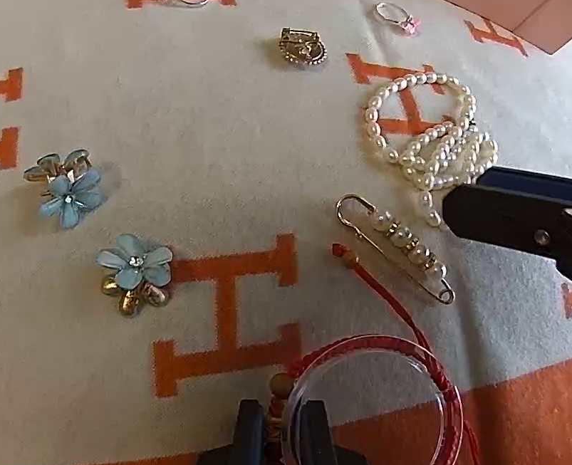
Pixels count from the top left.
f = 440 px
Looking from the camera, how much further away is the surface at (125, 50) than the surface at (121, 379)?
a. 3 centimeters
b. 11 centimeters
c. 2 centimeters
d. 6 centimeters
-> a
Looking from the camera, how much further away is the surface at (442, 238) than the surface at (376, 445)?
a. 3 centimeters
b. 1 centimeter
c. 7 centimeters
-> a
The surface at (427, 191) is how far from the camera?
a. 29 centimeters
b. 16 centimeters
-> b
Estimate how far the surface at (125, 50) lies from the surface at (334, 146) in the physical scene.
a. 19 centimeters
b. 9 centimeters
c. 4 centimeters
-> b
